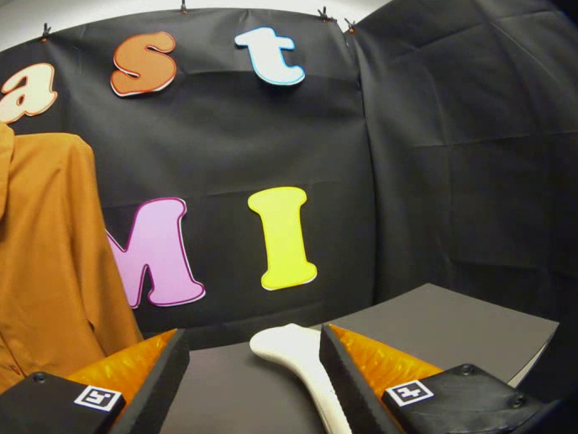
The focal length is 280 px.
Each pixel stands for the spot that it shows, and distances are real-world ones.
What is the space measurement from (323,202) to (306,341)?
62.5 centimetres

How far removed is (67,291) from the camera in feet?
0.658

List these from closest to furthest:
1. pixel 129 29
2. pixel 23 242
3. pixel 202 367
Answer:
1. pixel 23 242
2. pixel 202 367
3. pixel 129 29

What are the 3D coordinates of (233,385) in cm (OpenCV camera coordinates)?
(-5.7, 22.9, 26.3)

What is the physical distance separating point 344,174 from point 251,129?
0.355 m

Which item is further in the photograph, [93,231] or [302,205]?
[302,205]

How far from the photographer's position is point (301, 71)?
31.38 inches

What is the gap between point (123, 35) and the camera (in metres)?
0.557

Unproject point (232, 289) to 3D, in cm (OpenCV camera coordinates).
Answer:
(-15.2, 23.1, 72.3)

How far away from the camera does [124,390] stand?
0.219 ft

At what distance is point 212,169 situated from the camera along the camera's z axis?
0.704 meters

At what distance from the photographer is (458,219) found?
75.8 cm

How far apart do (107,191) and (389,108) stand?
38.05 inches

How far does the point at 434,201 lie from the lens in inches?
32.33

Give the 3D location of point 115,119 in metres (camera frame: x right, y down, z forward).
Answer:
(-0.451, -0.300, 0.581)

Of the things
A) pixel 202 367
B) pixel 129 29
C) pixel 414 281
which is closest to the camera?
pixel 202 367

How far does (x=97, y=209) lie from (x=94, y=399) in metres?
0.269

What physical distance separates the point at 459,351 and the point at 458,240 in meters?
0.619

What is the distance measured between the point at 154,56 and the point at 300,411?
953mm

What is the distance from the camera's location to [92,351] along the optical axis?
0.201 m

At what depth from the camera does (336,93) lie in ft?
2.902

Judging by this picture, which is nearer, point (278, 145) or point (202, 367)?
point (202, 367)

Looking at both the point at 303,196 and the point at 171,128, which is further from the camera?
the point at 303,196
